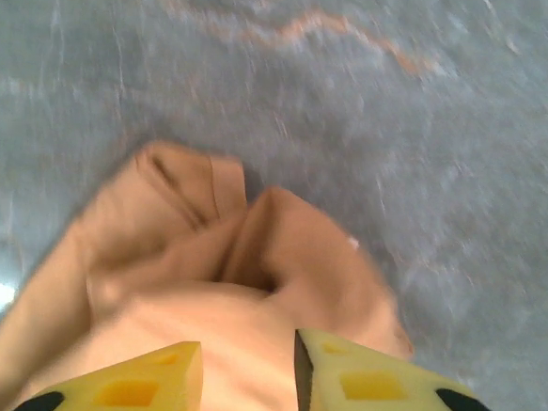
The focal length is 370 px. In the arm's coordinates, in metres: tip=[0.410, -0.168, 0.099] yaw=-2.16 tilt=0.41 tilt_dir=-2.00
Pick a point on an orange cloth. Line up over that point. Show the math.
Orange cloth: pixel (168, 260)
Spot straight below the gripper: (178, 235)
Gap right in the image ≈ -0.007 m
Gap up in the image ≈ -0.008 m
Image right, in the arm's axes = (cos(yaw), sin(yaw)) = (cos(-2.16), sin(-2.16)) = (-0.556, -0.831)
Image up, in the arm's axes = (-sin(yaw), cos(yaw)) = (0.831, -0.556)
Move = gap right * image right + gap up * image up = -0.007 * (-0.556, -0.831) + (-0.008) * (0.831, -0.556) = (-0.003, 0.010) m
Goal = tip + move = (0.410, -0.168) + (-0.003, 0.010) = (0.407, -0.158) m
Distance to move = sqrt((-0.003)^2 + 0.010^2) = 0.010 m
Lined up before the move (within 0.02 m)? 0.010 < 0.02, so yes
